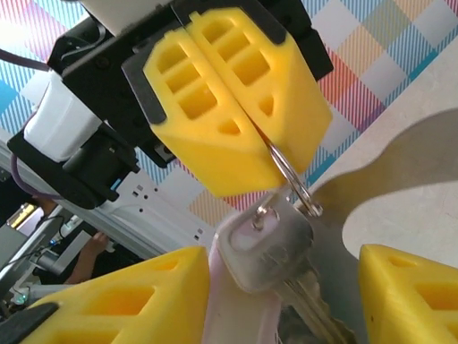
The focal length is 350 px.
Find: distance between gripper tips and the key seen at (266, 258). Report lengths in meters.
0.005 meters
